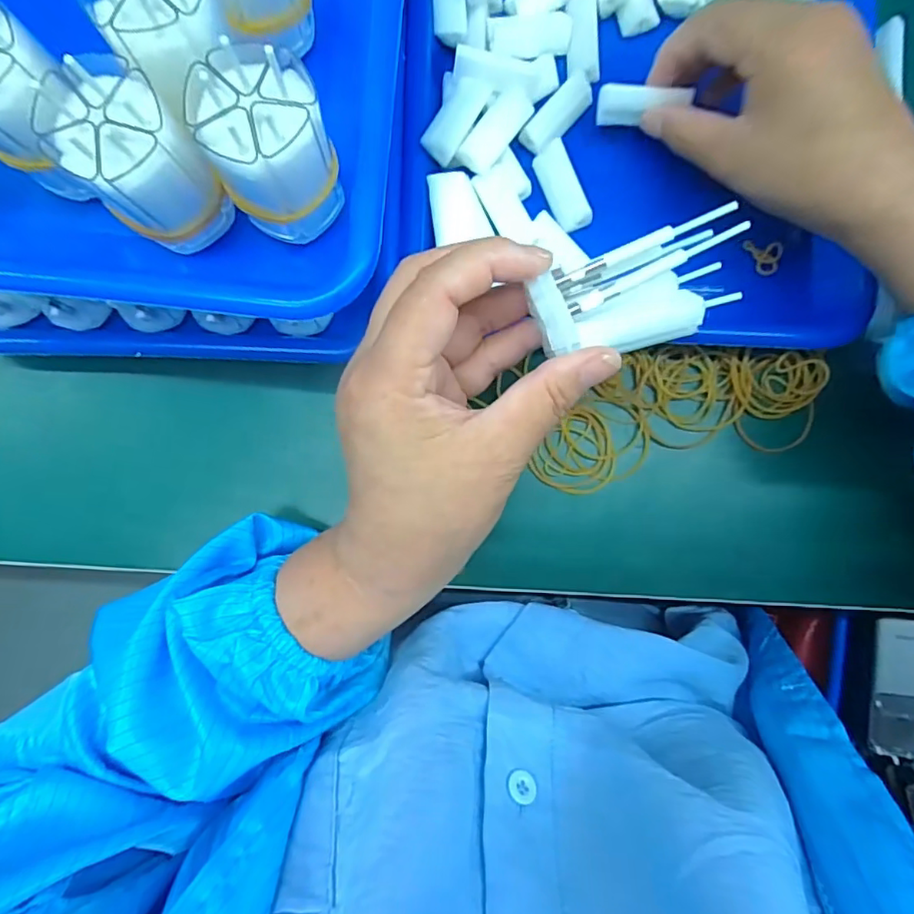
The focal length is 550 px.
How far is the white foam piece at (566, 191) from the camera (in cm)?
30.2
